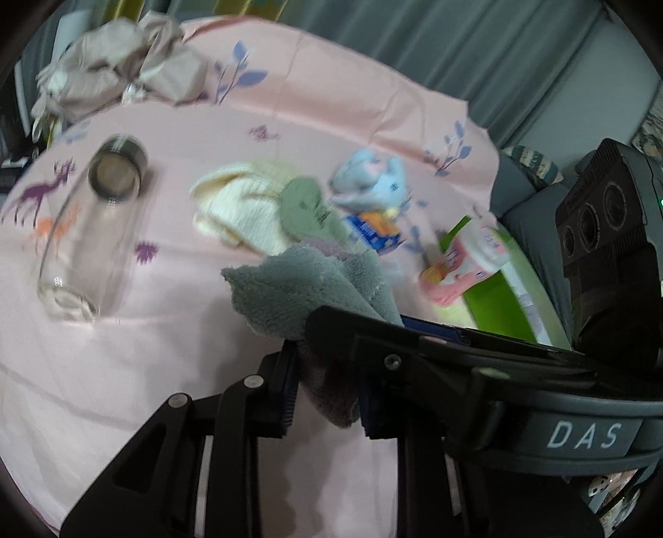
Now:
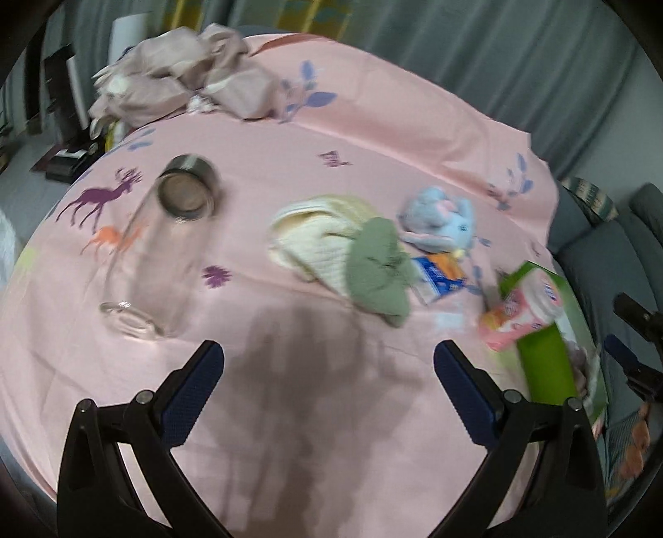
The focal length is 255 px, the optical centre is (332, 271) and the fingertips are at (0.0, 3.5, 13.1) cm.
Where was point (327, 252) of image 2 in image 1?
[250, 214]
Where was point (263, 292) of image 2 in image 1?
[191, 262]
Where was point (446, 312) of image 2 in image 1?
[383, 269]
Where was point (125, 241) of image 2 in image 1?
[59, 229]
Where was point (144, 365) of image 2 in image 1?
[83, 349]
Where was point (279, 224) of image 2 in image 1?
[200, 191]
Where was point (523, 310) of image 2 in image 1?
[464, 259]
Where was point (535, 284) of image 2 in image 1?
[474, 231]
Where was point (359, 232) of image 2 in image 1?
[281, 190]
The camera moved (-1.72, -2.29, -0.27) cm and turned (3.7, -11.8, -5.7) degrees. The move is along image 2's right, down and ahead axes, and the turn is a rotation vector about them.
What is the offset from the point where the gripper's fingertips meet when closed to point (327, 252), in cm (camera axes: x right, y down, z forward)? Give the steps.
Same point in image 1: (250, 214)
Lens distortion: too large to triangulate
Depth by eye ~ 20.9 cm
Right of the camera = (x - centre x) * depth / focal length = (327 - 332) * 20.9 / 255 = -0.4 cm
Down from the camera = (y - centre y) * depth / focal length = (252 - 271) * 20.9 / 255 = -1.6 cm
Offset = (right, down, depth) - fingertips = (-0.4, -1.6, 20.9) - (0.0, 3.5, 13.1) = (-0.4, -5.1, 7.8) cm
Would closing now pinch that exact spot? no
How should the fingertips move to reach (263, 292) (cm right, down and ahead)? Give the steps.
Same point in image 1: (191, 262)
Lens distortion: too large to triangulate
Depth by eye ~ 21.5 cm
Right of the camera ~ -5.9 cm
Down from the camera ~ 1.9 cm
Offset = (right, down, depth) - fingertips = (-5.9, 1.9, 21.5) - (0.0, 3.5, 13.1) = (-5.9, -1.6, 8.4) cm
Would closing now pinch that exact spot? no
